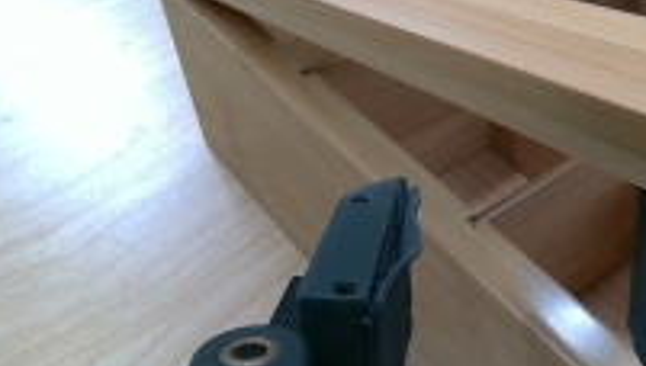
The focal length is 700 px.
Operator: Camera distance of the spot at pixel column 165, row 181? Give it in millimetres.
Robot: 279 mm.
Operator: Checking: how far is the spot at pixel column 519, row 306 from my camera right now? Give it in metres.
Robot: 0.131 m.
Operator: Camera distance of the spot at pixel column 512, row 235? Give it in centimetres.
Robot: 15.8 cm.
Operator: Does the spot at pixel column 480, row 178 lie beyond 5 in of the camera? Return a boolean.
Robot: True
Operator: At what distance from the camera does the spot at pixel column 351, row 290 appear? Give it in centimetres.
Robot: 7.3 cm.
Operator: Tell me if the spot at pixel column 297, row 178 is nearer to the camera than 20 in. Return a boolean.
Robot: True
